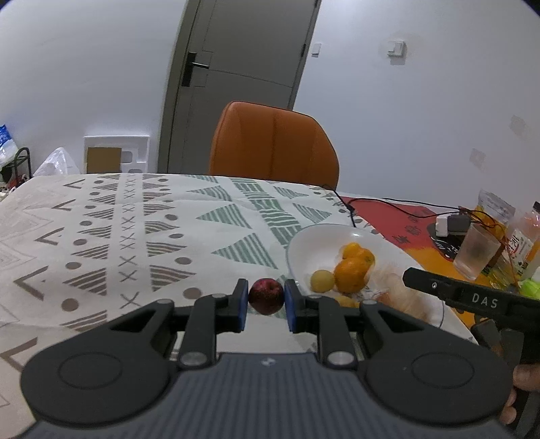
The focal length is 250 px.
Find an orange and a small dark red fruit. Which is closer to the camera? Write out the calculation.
Orange: pixel (349, 273), depth ≈ 26.7 cm
Small dark red fruit: pixel (267, 299), depth ≈ 13.0 cm
Comparison: 13.0 < 26.7
Closer to the camera: small dark red fruit
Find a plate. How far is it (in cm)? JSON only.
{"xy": [314, 249], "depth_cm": 31.5}
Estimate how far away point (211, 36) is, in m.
1.24
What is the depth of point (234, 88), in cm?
149.8
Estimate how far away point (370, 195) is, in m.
1.13
